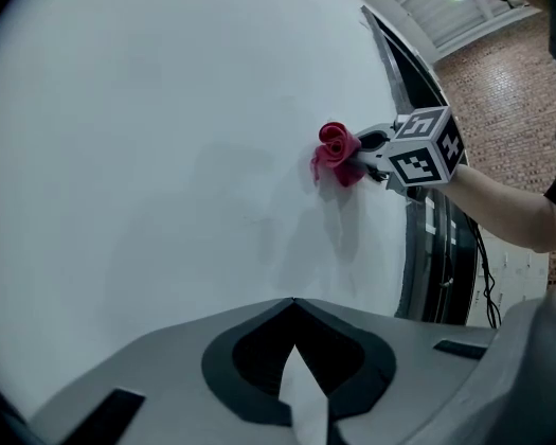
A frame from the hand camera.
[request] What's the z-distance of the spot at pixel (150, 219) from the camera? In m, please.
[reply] 0.18m.
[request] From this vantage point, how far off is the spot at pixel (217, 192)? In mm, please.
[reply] 213mm.
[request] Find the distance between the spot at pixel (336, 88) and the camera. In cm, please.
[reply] 31cm.
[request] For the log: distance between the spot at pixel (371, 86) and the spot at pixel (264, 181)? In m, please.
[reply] 0.53m.
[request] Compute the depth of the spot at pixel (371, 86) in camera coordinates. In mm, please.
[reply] 373mm.
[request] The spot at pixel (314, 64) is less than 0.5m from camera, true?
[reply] Yes.
